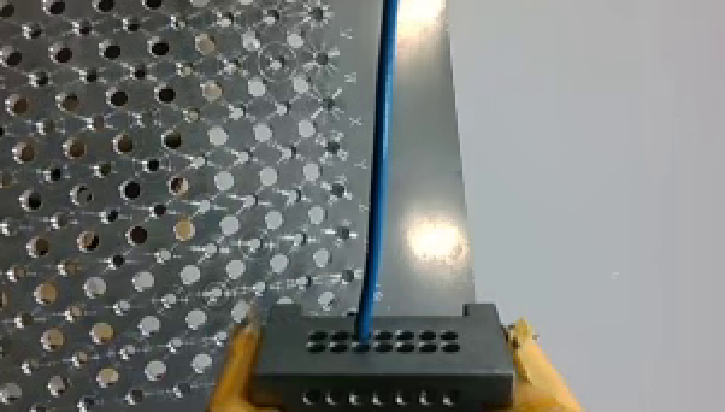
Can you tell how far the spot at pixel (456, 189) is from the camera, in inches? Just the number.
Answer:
13.7
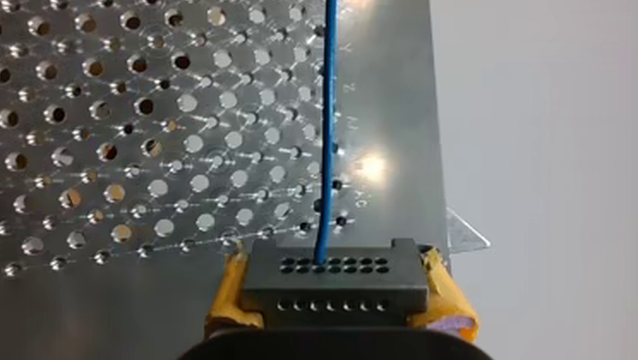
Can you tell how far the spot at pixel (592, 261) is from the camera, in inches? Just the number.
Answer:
13.6
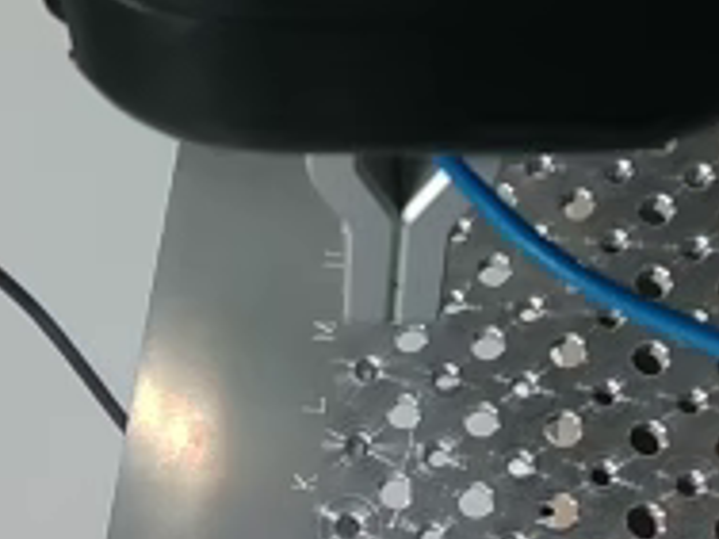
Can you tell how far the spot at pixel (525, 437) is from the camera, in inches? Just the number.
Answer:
11.6
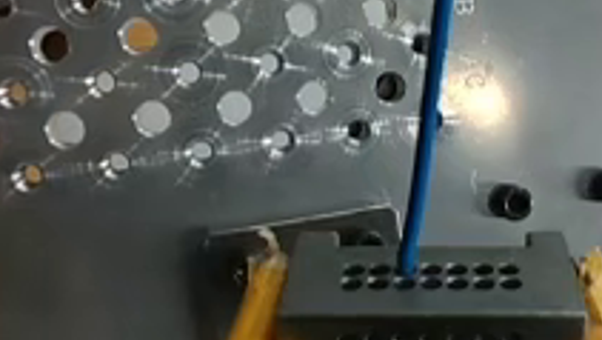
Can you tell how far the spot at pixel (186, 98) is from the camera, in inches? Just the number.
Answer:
8.6
